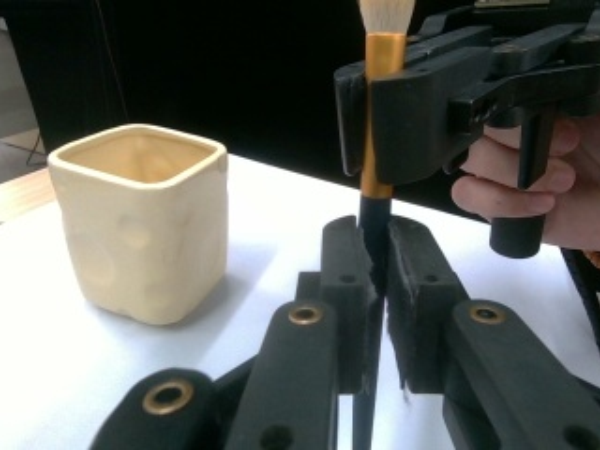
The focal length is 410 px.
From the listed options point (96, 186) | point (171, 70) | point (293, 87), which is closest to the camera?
point (96, 186)

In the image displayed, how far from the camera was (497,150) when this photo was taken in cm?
16.6

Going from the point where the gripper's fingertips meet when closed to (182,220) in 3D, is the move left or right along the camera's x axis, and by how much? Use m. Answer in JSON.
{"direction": "left", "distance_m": 0.087}

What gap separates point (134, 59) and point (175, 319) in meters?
1.131

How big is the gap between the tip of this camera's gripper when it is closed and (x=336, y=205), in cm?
35.1

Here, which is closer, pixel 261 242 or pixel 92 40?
pixel 261 242

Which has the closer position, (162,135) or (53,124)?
(162,135)

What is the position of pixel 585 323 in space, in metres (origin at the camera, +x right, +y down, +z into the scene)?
(0.244, 0.084, 0.326)

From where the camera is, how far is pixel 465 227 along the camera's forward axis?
1.454 ft

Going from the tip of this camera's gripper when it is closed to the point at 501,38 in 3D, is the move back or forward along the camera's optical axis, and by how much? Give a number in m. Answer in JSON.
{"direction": "forward", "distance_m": 0.026}

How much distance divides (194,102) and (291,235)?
847 millimetres

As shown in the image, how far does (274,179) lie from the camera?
19.68 inches

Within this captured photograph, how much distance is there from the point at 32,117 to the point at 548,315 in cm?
178.1

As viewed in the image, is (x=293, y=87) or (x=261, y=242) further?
(x=293, y=87)

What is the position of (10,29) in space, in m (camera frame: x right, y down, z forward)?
(-0.687, -0.467, 1.027)

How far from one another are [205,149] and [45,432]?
0.184 meters

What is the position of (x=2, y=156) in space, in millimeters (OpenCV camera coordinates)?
(-1253, -290, 1826)

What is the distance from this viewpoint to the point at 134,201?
0.227m

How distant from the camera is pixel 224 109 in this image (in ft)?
3.499

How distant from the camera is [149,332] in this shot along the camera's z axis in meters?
0.280

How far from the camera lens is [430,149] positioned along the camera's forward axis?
0.321ft

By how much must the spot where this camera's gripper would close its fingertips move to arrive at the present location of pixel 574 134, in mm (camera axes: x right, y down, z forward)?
(91, -44, 41)

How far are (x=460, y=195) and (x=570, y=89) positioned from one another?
8.0cm

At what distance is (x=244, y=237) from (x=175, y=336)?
130 millimetres

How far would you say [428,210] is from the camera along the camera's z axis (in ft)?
1.539

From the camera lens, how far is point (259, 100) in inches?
38.60

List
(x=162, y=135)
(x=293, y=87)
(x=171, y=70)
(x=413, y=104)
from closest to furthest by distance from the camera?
(x=413, y=104) < (x=162, y=135) < (x=293, y=87) < (x=171, y=70)
